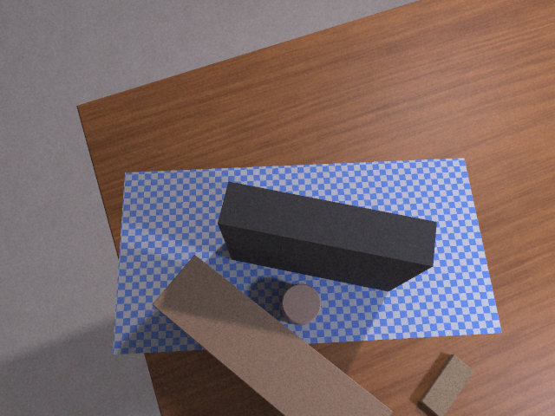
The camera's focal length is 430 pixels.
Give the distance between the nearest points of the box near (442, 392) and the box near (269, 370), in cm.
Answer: 5.4
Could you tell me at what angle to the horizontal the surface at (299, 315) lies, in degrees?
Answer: 0
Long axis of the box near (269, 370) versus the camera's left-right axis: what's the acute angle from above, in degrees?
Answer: 37
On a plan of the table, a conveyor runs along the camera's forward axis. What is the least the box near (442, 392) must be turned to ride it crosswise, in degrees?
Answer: 49
